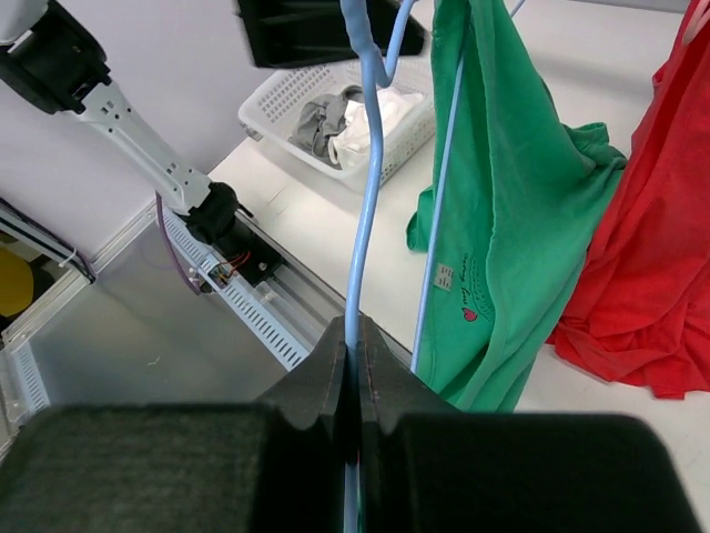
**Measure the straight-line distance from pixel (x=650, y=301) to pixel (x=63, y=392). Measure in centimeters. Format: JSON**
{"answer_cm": 89.1}

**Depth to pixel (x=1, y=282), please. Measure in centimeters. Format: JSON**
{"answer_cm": 188.2}

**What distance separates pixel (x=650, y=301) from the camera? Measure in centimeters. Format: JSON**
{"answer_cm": 44.4}

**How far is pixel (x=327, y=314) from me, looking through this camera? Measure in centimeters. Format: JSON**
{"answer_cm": 63.5}

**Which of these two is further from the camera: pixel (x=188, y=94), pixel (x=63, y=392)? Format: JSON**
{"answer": "pixel (x=188, y=94)"}

